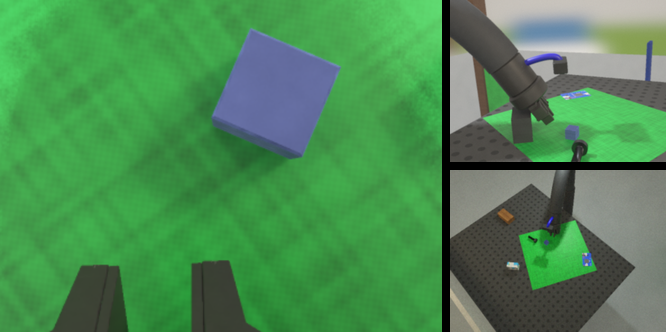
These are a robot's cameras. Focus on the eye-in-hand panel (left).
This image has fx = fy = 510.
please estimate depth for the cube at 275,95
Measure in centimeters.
It's 12.0 centimeters away.
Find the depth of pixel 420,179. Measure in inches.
5.6 inches.
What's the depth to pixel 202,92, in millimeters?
Approximately 144 millimeters.
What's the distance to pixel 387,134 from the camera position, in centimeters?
It's roughly 14.4 centimeters from the lens.
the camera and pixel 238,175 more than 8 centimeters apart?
Yes
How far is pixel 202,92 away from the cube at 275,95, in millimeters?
About 30 millimeters apart.
